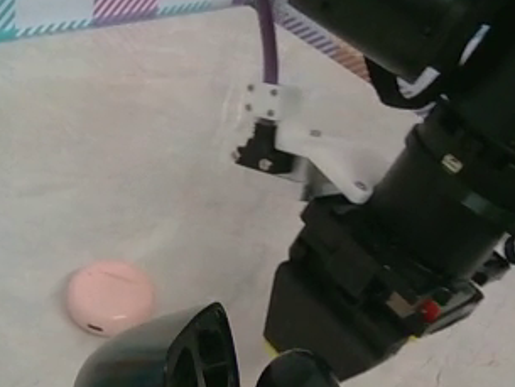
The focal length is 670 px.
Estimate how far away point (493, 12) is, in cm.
23.3
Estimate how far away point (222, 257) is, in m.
0.453
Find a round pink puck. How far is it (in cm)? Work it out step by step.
Pixel: (112, 293)
Opposite edges: (66, 298), (154, 298)
Size in pixels = 154 − 66 = 88 px
True size ≈ 4.8 cm
Depth = focal length × true size ÷ size in pixels = 670 × 4.8 ÷ 88 = 36.5 cm
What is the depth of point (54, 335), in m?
0.365
